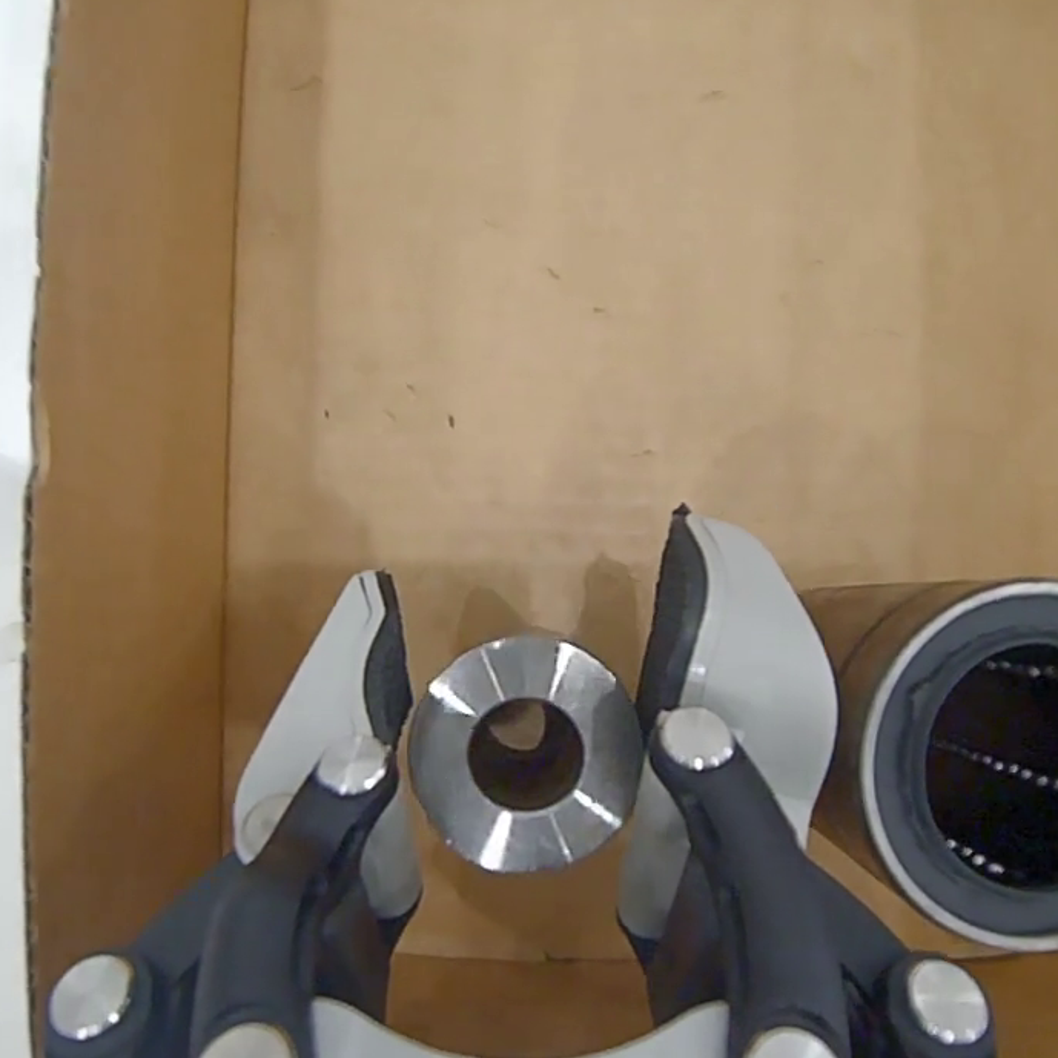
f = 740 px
Operator: Estimate the steel bushing located at (579, 702)'s real width, not how big it looks in the image. Give it in cm. Leave out the unit.
Robot: 3.6
Operator: How far back from the lens is the steel bushing located at (579, 702)? Give it in cm. Leave out the unit.
Robot: 11.6
